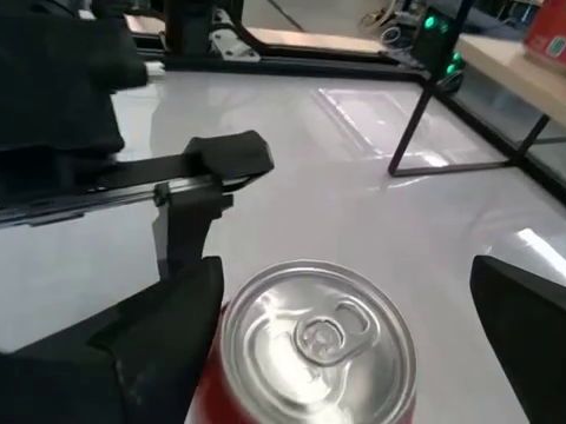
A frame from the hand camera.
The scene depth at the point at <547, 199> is 42.1 cm.
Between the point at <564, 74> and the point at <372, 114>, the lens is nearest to the point at <564, 74>.
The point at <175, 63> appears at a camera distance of 47.4 cm.
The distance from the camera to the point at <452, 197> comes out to 38.8 cm.
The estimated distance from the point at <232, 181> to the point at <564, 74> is 26.8 cm.
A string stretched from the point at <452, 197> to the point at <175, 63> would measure 36.0 cm.
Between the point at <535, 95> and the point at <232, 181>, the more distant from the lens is the point at <535, 95>.
